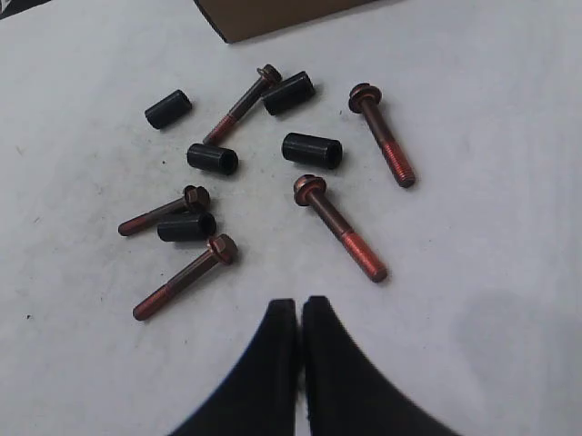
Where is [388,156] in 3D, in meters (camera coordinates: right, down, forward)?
(0.051, -0.023, 0.239)

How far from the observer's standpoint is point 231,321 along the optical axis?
0.24m

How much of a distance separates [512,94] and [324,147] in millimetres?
101

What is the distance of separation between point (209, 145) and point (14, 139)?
294 millimetres

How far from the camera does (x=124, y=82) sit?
430mm

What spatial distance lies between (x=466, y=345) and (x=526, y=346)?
0.02 metres

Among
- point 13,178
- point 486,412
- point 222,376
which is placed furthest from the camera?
point 13,178

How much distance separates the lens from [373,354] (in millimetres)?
198

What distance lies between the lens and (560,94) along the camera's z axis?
0.22 metres

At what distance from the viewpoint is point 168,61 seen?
41.3 cm

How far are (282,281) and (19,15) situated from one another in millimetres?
680

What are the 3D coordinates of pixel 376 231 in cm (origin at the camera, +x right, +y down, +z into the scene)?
(4.2, 1.6, 22.8)

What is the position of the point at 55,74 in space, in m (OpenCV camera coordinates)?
(-0.271, -0.142, 0.510)

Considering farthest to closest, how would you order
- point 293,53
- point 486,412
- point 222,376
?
1. point 293,53
2. point 222,376
3. point 486,412

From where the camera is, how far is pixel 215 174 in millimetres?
303

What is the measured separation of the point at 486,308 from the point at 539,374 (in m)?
0.03

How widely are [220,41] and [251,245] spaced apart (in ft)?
0.70

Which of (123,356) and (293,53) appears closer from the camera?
(123,356)

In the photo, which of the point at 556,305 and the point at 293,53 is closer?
the point at 556,305

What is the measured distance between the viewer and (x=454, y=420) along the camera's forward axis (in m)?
0.17

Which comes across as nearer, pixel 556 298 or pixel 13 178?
pixel 556 298

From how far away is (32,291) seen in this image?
0.33m

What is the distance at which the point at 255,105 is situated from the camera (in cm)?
32.3
